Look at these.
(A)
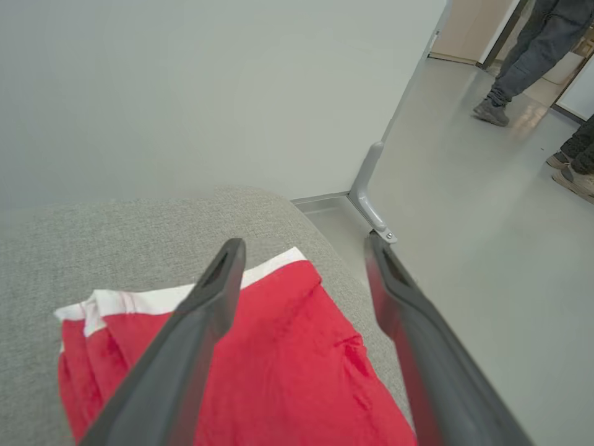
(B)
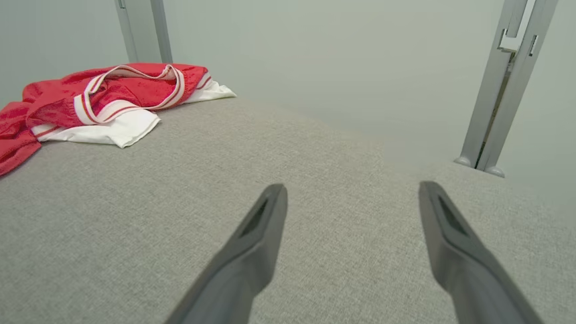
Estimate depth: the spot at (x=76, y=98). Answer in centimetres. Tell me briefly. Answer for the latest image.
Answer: Around 46.3cm.
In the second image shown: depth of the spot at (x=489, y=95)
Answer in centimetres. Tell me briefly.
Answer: The depth is 59.1cm.
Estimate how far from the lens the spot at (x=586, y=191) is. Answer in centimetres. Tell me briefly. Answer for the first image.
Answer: Close to 146.4cm.
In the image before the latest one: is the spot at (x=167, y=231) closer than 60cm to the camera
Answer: Yes
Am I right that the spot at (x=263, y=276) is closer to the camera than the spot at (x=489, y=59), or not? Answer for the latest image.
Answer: Yes
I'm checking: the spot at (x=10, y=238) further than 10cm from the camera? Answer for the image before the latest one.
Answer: Yes
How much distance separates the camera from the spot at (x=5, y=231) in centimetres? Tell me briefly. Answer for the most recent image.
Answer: Approximately 31.1cm.
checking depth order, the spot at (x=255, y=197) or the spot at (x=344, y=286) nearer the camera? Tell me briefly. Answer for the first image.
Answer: The spot at (x=344, y=286) is in front.
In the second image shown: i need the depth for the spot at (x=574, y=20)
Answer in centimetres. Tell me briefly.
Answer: The depth is 46.3cm.
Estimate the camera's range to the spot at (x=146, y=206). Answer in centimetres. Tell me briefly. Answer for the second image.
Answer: Roughly 32.3cm from the viewpoint.
